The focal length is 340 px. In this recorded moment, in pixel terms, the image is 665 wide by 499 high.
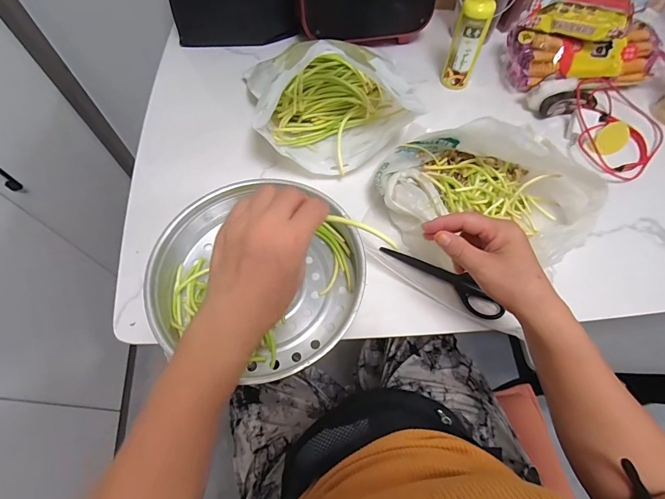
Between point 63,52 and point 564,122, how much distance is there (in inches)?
46.88

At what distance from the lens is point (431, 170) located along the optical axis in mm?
518

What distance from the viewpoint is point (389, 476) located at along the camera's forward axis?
1.051 feet

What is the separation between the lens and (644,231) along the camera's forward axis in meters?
0.50

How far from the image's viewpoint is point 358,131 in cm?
58.2

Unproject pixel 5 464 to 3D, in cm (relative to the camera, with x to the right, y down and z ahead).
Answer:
(-64.0, 42.2, 67.0)

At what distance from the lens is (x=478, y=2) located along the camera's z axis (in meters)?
0.53

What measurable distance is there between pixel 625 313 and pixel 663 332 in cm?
32.8

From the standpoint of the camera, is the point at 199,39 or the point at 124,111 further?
the point at 124,111

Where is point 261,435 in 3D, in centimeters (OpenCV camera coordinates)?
(-11.5, 30.1, 55.2)

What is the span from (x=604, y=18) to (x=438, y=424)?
2.273 ft

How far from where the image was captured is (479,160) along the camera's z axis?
1.718 feet

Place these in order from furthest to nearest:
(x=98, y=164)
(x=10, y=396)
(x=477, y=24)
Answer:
(x=98, y=164)
(x=10, y=396)
(x=477, y=24)

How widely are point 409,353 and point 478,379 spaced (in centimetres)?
11.7

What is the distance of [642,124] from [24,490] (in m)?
1.38

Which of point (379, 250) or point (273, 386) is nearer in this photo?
point (379, 250)

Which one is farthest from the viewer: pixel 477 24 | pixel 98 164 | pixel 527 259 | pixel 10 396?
pixel 98 164

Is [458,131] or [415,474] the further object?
[458,131]

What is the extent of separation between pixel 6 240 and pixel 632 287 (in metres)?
1.11

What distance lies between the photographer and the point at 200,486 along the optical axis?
0.880 feet

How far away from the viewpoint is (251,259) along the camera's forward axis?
0.24 meters

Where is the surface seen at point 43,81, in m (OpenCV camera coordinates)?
(-0.717, -0.416, 0.849)

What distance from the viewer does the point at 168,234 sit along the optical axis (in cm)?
42.9
